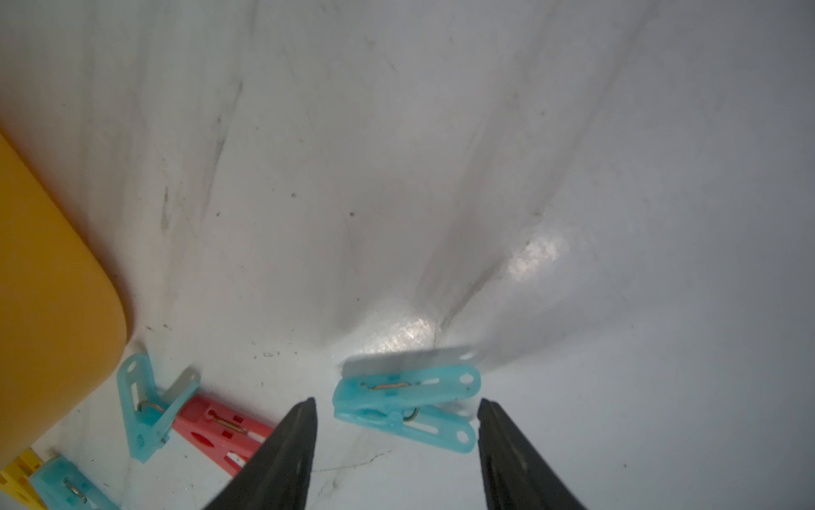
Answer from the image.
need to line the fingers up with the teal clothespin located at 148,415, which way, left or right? Left!
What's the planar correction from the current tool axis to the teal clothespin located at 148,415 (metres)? It's 0.116 m to the left and 0.032 m down.
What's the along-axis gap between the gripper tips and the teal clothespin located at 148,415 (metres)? About 0.023 m along the axis.
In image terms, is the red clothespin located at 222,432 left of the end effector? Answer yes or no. yes
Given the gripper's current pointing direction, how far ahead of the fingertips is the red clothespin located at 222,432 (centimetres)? Approximately 1.7 cm.
